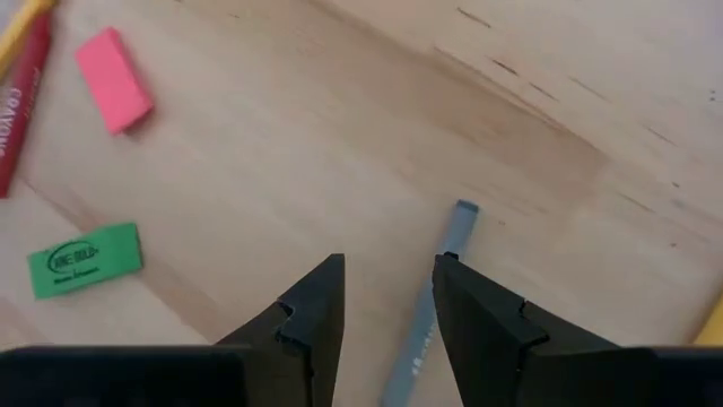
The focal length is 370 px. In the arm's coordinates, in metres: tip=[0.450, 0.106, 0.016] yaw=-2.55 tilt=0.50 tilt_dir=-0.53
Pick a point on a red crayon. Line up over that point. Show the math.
Red crayon: pixel (23, 104)
Where the gripper would land: (402, 263)
Offset right in the image ≈ -0.174 m
Offset up in the image ≈ 0.071 m
Image right, in the arm's axes = (cos(yaw), sin(yaw)) = (cos(-2.55), sin(-2.55)) = (-0.830, -0.558)
Image up, in the arm's axes = (-sin(yaw), cos(yaw)) = (0.558, -0.830)
Move = offset right × image right + offset up × image up = -0.174 × (-0.830, -0.558) + 0.071 × (0.558, -0.830) = (0.184, 0.038) m
New position = tip + move = (0.450, 0.106) + (0.184, 0.038) = (0.634, 0.144) m
Length of the move = √(0.184² + 0.038²) = 0.188 m
Lined up already (within 0.02 m)? 0.188 ≥ 0.02, so no
